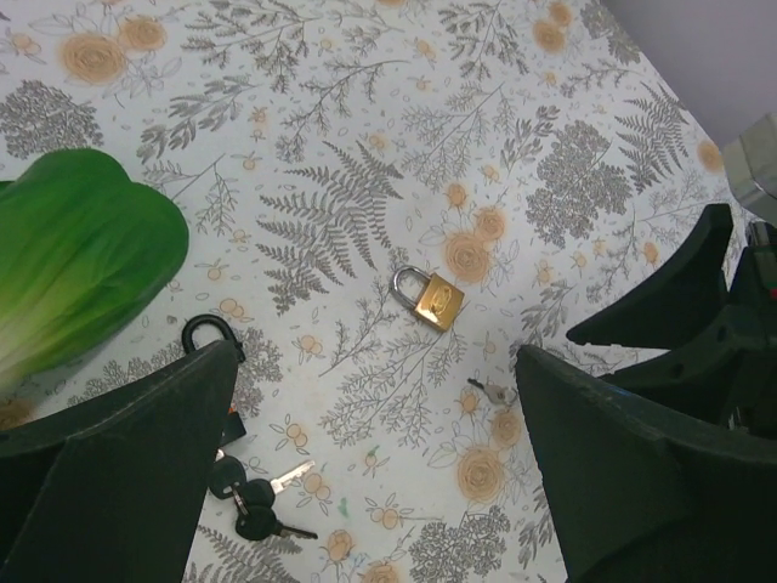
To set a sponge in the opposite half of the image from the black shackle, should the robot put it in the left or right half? Right.
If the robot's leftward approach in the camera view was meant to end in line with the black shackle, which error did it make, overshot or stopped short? Stopped short.
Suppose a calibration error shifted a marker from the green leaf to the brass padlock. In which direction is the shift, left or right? Right.
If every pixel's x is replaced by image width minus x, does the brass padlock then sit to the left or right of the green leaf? Left.
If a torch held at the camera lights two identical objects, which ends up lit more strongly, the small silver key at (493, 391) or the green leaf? The green leaf.
